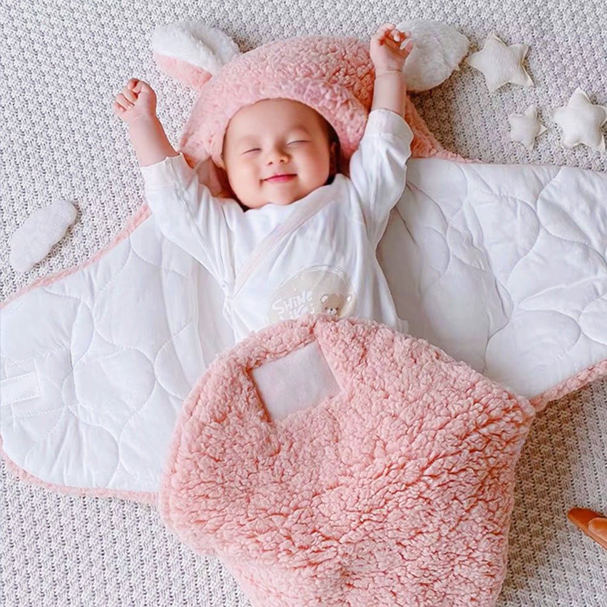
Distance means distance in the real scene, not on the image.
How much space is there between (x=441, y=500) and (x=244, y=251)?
42 centimetres

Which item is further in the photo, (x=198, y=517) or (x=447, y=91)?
(x=447, y=91)

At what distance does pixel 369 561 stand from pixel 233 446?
22 centimetres

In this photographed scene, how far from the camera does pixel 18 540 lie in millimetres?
1207

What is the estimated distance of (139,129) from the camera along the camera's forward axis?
114 centimetres

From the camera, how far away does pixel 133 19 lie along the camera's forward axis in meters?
1.30

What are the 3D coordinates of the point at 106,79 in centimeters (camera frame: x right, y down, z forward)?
(-31, -36, 129)

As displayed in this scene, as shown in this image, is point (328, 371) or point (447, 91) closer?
point (328, 371)

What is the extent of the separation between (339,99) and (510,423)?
0.49 metres

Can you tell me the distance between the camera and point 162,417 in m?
1.14

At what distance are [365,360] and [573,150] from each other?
1.61 feet

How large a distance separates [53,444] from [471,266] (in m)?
0.66

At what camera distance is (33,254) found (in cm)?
125

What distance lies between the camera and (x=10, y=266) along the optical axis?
4.15ft

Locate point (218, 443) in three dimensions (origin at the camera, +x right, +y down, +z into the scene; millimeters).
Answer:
(-105, 173, 1005)

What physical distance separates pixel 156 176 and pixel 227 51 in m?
0.24

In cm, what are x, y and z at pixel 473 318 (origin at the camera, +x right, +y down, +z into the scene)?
(24, 2, 115)

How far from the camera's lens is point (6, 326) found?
1202 millimetres

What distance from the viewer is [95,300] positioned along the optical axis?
119 centimetres

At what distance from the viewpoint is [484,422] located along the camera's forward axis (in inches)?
39.6
